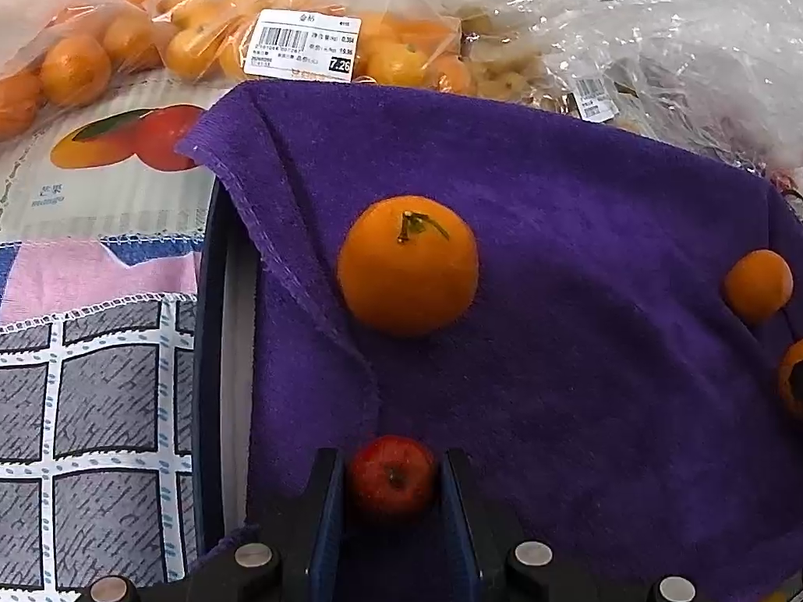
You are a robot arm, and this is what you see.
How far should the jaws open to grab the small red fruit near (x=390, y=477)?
approximately 0.022 m
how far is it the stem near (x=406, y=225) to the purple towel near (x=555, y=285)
approximately 0.076 m
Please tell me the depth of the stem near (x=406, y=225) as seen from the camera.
approximately 0.129 m
